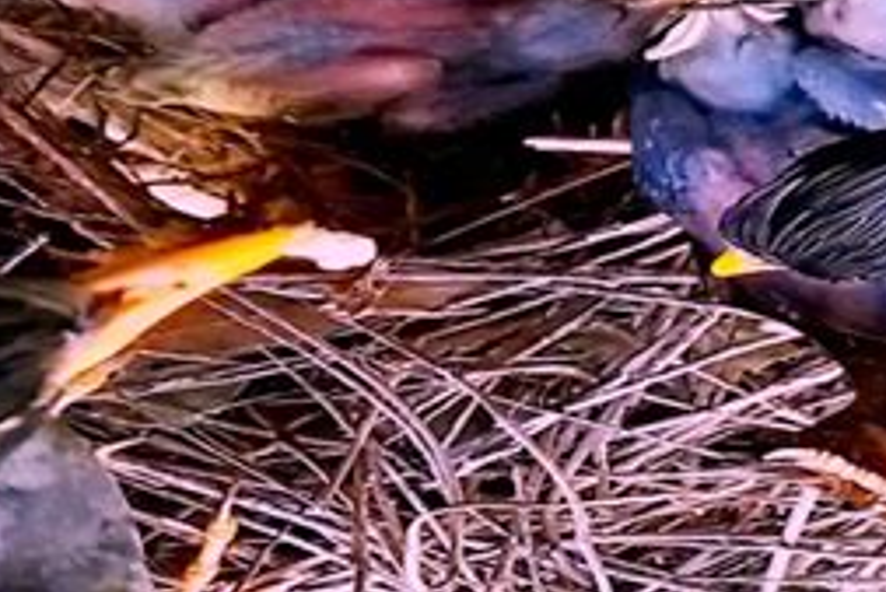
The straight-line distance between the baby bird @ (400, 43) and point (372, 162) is 0.7 inches.
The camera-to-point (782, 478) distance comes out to 23.7 inches.
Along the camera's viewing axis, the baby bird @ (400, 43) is 21.3 inches out.
